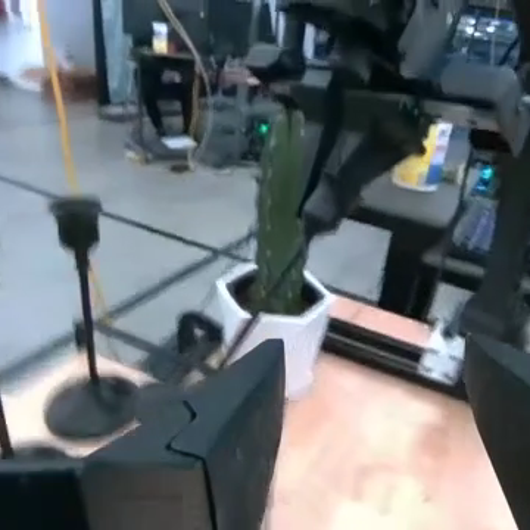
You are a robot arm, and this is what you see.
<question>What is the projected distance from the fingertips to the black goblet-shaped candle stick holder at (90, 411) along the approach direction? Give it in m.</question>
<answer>0.20 meters.</answer>
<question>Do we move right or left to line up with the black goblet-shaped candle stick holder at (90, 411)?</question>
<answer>Left.</answer>
